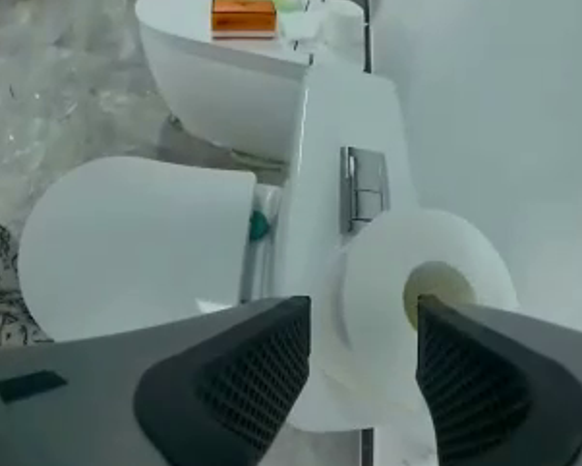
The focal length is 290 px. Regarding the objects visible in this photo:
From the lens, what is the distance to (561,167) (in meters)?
0.28

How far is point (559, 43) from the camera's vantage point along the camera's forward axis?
255mm

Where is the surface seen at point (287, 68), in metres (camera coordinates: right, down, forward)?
(-0.023, -0.398, 0.650)

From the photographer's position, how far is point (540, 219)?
0.33 m

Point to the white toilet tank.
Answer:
(350, 130)

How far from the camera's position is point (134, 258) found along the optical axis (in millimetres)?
523

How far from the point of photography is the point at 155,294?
0.51 metres

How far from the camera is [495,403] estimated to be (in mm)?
67

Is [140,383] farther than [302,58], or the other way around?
[302,58]

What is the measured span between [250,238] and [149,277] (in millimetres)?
189

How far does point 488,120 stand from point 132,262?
2.303 ft

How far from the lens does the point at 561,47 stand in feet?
0.83

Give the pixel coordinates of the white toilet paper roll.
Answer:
(395, 287)

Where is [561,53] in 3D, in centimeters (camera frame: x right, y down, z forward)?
(39.3, -24.6, 25.6)

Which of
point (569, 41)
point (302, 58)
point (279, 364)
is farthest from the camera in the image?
point (302, 58)

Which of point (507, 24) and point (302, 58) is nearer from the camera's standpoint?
point (507, 24)

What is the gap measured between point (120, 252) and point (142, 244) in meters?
0.04

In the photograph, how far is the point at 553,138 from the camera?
0.29 metres

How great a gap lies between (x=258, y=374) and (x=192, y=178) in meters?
0.54
